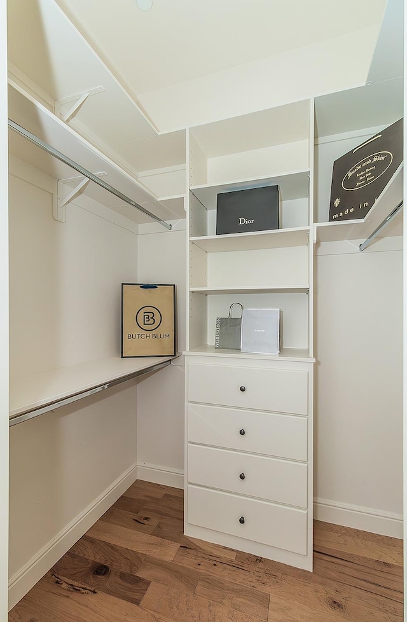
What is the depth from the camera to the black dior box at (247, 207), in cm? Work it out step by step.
Edges: (216, 210), (279, 210)
Actual span across the line of sight ~ 33.9 cm
Apparent span = 279 - 216 = 63 px
Focal length ~ 310 px
Distance from the camera = focal length * actual span / apparent span = 310 * 33.9 / 63 = 166.8 cm
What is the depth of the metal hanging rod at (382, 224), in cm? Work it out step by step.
Edges: (403, 203), (359, 250)
Actual span across the line of sight ~ 26.9 cm
Apparent span = sqrt((403 - 359)**2 + (250 - 203)**2) = 64 px
Distance from the camera = focal length * actual span / apparent span = 310 * 26.9 / 64 = 130.3 cm
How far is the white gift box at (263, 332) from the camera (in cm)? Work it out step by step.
Edges: (260, 308), (260, 354)
Actual span across the line of sight ~ 24.5 cm
Apparent span = 354 - 308 = 46 px
Distance from the camera = focal length * actual span / apparent span = 310 * 24.5 / 46 = 165.1 cm
